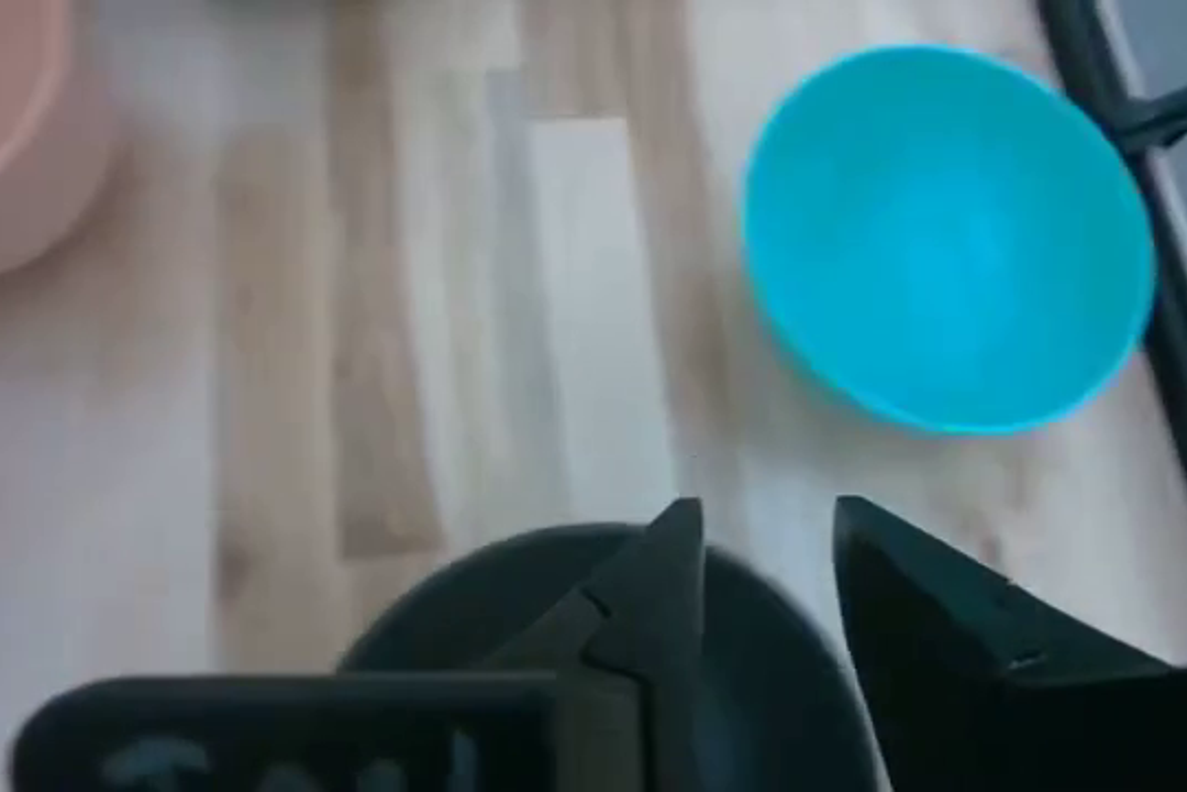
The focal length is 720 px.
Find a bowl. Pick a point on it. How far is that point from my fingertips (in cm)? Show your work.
Where the fingertips would meet: at (767, 521), depth ≈ 10.9 cm
Bowl: at (948, 223), depth ≈ 30.5 cm
Forward = object depth - fingertip depth = 30.5 - 10.9 = 19.6 cm
Right of the fingertips ≈ 9.7 cm
Down from the fingertips ≈ -9.4 cm
Distance = sqrt(forward^2 + right^2 + down^2) = sqrt(19.6^2 + 9.7^2 + (-9.4)^2) = 23.8 cm
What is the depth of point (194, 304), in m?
0.285
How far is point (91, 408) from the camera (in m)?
0.270
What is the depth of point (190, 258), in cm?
29.0
